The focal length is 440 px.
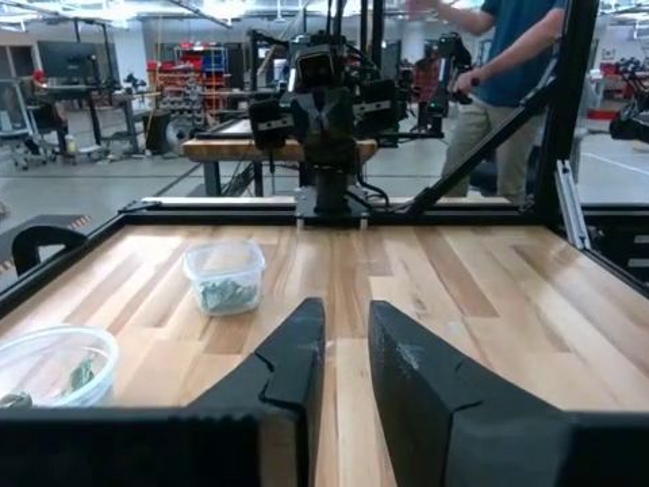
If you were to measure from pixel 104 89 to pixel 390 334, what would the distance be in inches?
201.87

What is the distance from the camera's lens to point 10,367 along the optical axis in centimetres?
32.5

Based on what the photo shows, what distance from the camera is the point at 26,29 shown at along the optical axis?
4.236 m

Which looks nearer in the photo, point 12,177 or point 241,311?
point 241,311

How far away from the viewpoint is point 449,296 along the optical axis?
1.721 ft

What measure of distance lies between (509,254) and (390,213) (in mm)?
212

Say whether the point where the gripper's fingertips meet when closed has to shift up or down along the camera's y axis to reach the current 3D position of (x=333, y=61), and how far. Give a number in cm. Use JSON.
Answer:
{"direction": "up", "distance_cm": 25.2}

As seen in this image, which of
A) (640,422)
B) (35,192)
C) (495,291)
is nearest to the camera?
(640,422)

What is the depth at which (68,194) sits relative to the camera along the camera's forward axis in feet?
11.841

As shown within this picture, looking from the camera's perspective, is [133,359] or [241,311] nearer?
[133,359]

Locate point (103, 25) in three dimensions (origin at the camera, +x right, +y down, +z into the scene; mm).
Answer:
(-2199, -2170, 4267)

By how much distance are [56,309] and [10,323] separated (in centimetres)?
4.6

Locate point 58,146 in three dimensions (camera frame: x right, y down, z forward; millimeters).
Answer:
(-2803, -1019, 4508)

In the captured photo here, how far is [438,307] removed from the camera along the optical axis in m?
0.499

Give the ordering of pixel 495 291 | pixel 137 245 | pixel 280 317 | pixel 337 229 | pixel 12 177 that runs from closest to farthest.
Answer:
pixel 280 317 < pixel 495 291 < pixel 137 245 < pixel 337 229 < pixel 12 177

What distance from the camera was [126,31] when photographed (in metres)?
4.388

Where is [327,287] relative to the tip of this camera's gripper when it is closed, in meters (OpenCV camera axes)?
(-0.003, 0.035, 0.436)

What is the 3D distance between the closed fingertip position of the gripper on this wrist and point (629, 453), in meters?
0.076

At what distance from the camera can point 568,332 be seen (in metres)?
0.452

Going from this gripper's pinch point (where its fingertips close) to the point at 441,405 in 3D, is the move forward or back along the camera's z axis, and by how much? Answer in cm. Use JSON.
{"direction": "back", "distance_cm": 4.9}

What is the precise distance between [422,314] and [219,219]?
0.441 m

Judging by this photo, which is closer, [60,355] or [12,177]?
[60,355]

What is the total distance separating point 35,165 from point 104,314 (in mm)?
5054

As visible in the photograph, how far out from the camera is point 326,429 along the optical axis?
1.054 feet

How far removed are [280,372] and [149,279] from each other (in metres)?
0.544

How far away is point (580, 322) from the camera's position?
469 mm

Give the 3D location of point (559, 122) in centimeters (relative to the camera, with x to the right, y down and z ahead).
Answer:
(38.4, -19.8, 72.7)
